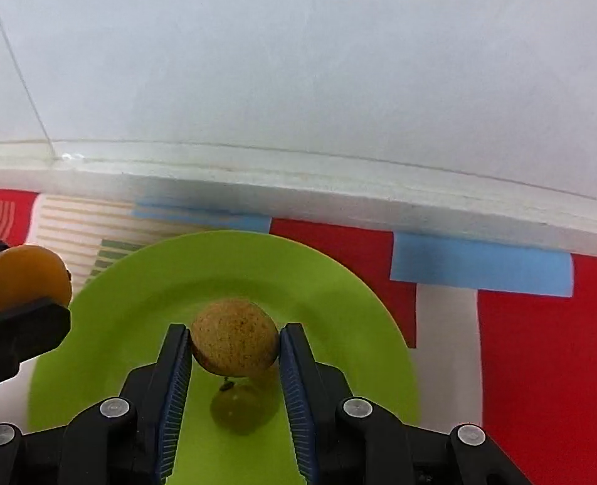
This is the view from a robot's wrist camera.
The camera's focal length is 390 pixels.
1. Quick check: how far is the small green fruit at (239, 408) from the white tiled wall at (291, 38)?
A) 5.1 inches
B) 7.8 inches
B
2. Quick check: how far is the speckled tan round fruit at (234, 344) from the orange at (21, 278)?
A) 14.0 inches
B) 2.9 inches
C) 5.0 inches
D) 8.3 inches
B
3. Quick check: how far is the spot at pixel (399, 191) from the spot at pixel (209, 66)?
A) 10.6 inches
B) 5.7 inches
B
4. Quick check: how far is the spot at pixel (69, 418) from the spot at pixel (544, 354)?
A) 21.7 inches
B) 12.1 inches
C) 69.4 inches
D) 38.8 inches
B
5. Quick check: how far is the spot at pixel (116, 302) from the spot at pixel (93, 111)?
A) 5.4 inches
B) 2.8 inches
A
